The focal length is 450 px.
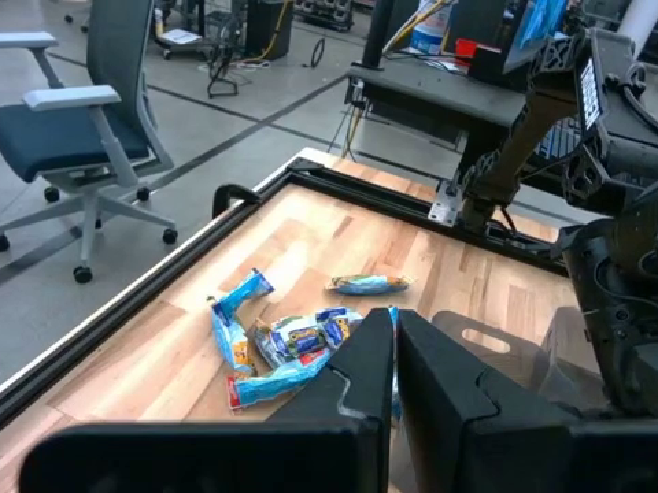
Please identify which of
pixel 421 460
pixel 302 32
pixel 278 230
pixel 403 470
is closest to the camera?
pixel 421 460

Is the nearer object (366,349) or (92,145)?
(366,349)

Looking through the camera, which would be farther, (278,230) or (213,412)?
(278,230)

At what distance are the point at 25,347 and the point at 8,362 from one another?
0.189 ft

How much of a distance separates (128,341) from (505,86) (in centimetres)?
112.4

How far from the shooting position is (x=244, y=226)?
0.636 metres

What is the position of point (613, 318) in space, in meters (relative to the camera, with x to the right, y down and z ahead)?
(0.176, 0.045, 0.263)

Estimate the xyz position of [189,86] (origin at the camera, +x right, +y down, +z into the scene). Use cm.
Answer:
(-91.0, -105.0, 297.4)

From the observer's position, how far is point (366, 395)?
0.064 meters

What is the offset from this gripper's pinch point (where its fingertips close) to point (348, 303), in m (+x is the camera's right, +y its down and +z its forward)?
(0.009, 0.050, 0.442)

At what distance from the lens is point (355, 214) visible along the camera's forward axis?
69.1 cm

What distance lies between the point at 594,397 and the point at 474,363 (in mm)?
457

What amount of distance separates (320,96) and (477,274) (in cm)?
276.9

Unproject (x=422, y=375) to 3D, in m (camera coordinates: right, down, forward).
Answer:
(0.016, 0.023, 0.076)

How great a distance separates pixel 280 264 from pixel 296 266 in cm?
2.1

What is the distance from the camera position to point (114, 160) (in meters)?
1.434

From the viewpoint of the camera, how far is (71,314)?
149.9cm

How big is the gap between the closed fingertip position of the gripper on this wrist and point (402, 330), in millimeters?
17

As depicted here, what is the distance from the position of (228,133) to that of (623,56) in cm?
242.1

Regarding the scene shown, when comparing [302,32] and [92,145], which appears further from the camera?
[302,32]

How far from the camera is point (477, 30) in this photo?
1.239 metres

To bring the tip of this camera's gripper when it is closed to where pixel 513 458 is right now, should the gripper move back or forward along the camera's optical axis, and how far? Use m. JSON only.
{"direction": "back", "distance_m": 0.065}

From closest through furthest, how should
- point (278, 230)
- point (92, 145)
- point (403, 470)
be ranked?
1. point (403, 470)
2. point (278, 230)
3. point (92, 145)

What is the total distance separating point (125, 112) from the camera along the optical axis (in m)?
1.509

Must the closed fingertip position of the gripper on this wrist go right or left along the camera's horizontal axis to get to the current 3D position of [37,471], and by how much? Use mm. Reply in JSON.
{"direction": "left", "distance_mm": 40}

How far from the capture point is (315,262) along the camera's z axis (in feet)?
1.961

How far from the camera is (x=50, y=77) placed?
1588 mm
